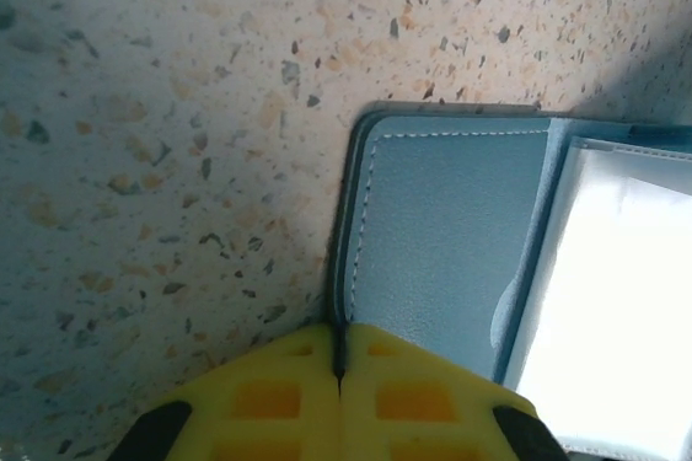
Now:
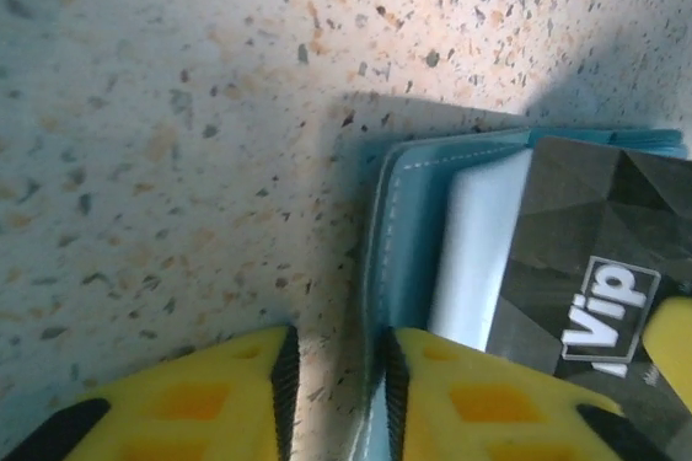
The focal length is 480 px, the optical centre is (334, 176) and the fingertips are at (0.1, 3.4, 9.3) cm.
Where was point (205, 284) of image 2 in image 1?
[300, 247]
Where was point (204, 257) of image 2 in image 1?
[300, 221]
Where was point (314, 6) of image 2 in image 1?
out of view
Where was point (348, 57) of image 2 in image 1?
[432, 31]
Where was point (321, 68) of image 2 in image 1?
[409, 42]
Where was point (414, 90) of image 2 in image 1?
[486, 65]
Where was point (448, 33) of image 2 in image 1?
[518, 10]
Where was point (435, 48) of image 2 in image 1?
[507, 24]
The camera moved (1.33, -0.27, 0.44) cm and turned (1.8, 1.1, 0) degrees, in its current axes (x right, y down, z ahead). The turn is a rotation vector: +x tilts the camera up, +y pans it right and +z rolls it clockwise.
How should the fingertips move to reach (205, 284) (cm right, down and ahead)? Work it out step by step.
Match in image 1: (300, 247)
Lens distortion: small
With the camera's turn undone = (300, 247) rotated by (-1.8, -1.1, 0) degrees = (291, 263)
Shift in x = 291 - 205 = 86 px
Pixels from centre = 291 - 334 = -43 px
Depth = (focal length * move right - pixels from centre * move ahead) / shift = (480 * 1.33 - (-43) * 0.44) / 86 = (638.4 - (-18.92)) / 86 = 657.32 / 86 = 7.6 cm
Right of the camera = (x - centre x) * depth / focal length = (205 - 334) * 7.6 / 480 = -2.0 cm
Down from the camera = (y - centre y) * depth / focal length = (284 - 176) * 7.6 / 480 = 1.7 cm
From the fingertips = (right, down, depth) - fingertips = (-2.0, 1.7, 7.6) - (0.1, 3.4, 9.3) = (-2.1, -1.7, -1.7) cm
Between the fingers? no
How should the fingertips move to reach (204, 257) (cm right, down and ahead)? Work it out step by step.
Match in image 1: (300, 221)
Lens distortion: small
With the camera's turn undone = (300, 221) rotated by (-1.8, -1.1, 0) degrees = (291, 236)
Shift in x = 291 - 204 = 87 px
Pixels from centre = 291 - 334 = -43 px
Depth = (focal length * move right - pixels from centre * move ahead) / shift = (480 * 1.33 - (-43) * 0.44) / 87 = (638.4 - (-18.92)) / 87 = 657.32 / 87 = 7.6 cm
Right of the camera = (x - centre x) * depth / focal length = (204 - 334) * 7.6 / 480 = -2.1 cm
Down from the camera = (y - centre y) * depth / focal length = (257 - 176) * 7.6 / 480 = 1.3 cm
From the fingertips = (right, down, depth) - fingertips = (-2.1, 1.3, 7.6) - (0.1, 3.4, 9.3) = (-2.2, -2.1, -1.7) cm
Between the fingers? no
